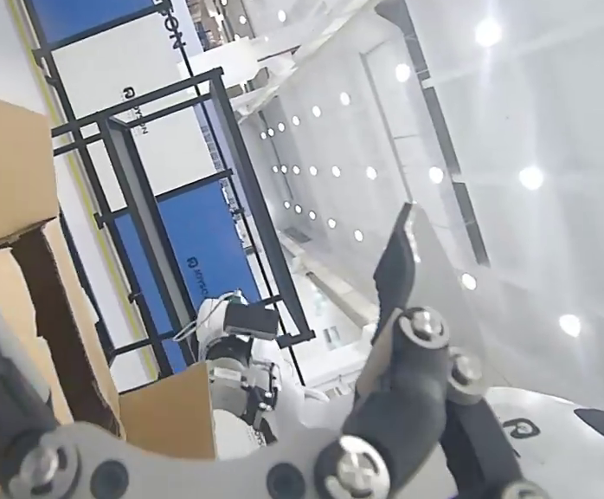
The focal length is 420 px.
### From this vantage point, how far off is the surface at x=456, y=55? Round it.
500 cm

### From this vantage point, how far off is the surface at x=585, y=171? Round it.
452 cm

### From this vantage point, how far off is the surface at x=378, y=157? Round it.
644 cm

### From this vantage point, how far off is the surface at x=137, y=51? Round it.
272 cm

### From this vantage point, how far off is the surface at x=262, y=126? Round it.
671 cm

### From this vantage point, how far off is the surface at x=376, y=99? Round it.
601 cm

